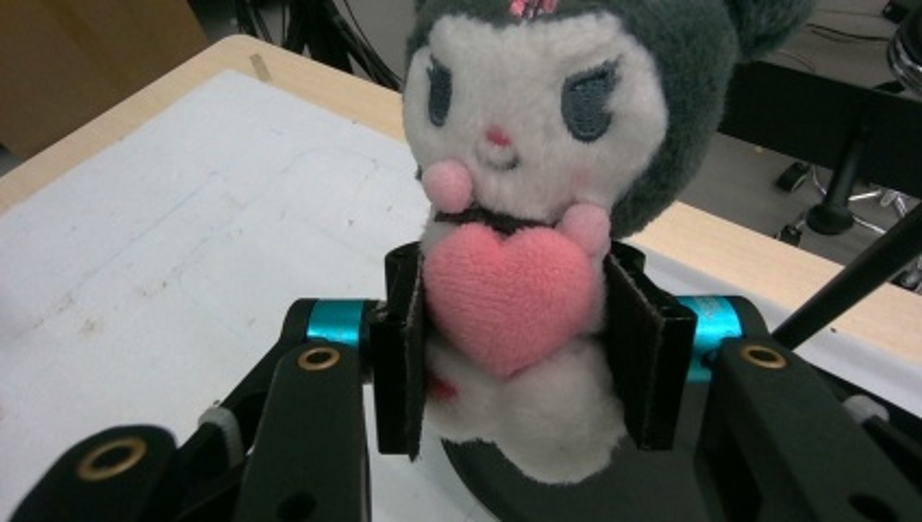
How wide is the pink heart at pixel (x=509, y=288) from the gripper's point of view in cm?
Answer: About 2.8 cm.
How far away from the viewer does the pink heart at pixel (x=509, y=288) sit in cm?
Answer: I'd say 7.9 cm.
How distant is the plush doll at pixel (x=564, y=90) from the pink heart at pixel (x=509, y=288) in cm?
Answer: Roughly 3.3 cm in a straight line.
